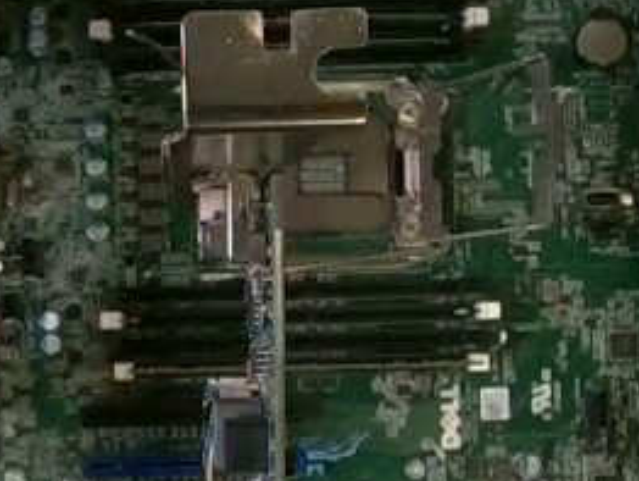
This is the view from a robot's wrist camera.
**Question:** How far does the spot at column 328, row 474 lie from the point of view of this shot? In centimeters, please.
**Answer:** 38.8

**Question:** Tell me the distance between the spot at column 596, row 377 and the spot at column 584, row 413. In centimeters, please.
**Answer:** 1.6

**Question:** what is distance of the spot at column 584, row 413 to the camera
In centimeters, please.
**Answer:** 40.3

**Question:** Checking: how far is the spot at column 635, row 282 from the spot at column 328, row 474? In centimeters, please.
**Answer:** 14.6

